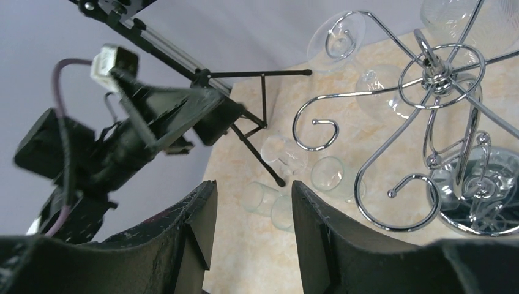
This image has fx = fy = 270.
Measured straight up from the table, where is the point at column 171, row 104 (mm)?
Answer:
The point at column 171, row 104 is 422 mm above the table.
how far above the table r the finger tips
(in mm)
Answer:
The fingertips are 420 mm off the table.
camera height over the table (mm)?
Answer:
The camera is 523 mm above the table.
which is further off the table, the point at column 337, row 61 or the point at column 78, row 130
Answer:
Of the point at column 337, row 61 and the point at column 78, row 130, the point at column 78, row 130 is higher.
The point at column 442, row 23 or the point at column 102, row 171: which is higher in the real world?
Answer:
Of the point at column 442, row 23 and the point at column 102, row 171, the point at column 102, row 171 is higher.
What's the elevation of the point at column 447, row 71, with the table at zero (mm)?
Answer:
Measured up from the table, the point at column 447, row 71 is at 328 mm.
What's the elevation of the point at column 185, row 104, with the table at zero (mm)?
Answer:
Relative to the table, the height of the point at column 185, row 104 is 413 mm.
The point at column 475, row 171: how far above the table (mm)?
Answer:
The point at column 475, row 171 is 24 mm above the table.
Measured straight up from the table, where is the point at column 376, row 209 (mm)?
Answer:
Relative to the table, the height of the point at column 376, row 209 is 0 mm.
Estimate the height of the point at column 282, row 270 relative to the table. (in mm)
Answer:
The point at column 282, row 270 is 0 mm above the table.
